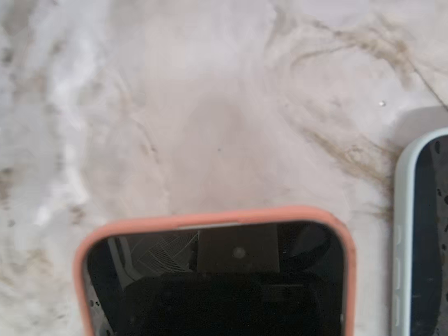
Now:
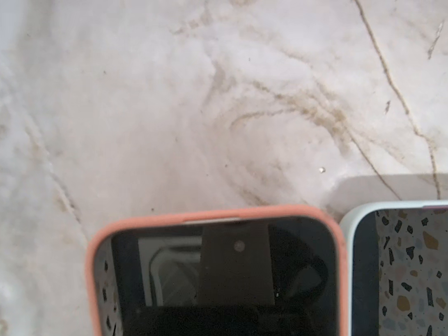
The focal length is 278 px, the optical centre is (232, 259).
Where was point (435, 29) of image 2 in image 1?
out of view
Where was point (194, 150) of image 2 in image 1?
[256, 93]
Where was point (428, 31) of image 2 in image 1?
out of view
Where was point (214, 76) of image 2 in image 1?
[275, 20]
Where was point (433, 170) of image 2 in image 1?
out of view
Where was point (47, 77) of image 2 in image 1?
[132, 38]
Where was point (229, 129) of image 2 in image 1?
[289, 70]
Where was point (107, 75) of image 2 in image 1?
[181, 31]
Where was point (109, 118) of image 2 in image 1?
[183, 69]
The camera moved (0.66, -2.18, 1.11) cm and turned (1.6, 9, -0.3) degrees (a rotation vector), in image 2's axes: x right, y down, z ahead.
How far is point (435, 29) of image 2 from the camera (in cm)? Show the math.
In image 1: out of view, so can't triangulate
Depth ~ 11.1 cm
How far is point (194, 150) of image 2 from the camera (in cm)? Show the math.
In image 1: (256, 93)
Lens distortion: small, but non-square pixels can throw off triangulation
Depth ~ 10.3 cm
